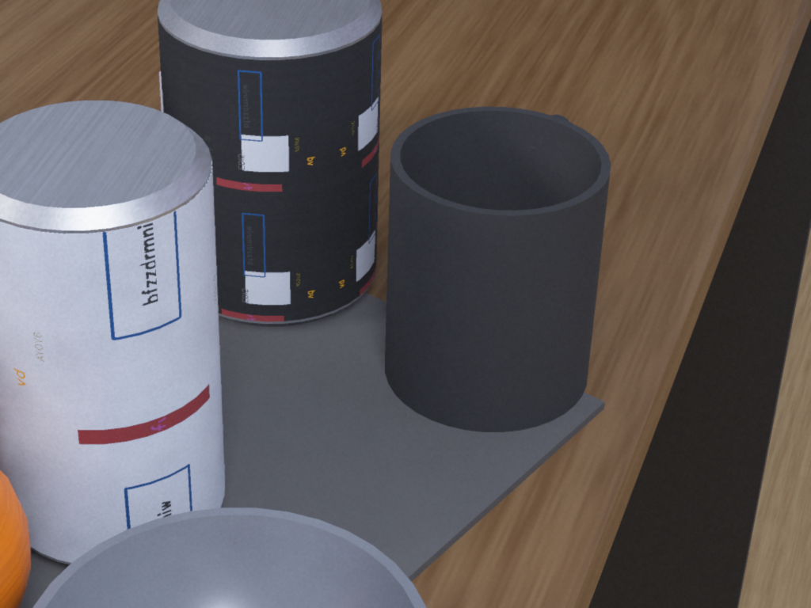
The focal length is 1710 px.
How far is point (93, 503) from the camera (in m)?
0.477
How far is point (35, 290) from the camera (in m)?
0.439
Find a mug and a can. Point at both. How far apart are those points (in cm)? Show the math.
Mug: at (493, 272), depth ≈ 51.9 cm
Can: at (283, 146), depth ≈ 55.5 cm
Gap in the image plane ≈ 7.8 cm
Depth gap = 55.5 - 51.9 = 3.6 cm
Straight-line distance = sqrt(gap in the image plane^2 + depth gap^2) = sqrt(7.8^2 + 3.6^2) = 8.6 cm
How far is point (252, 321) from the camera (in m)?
0.594
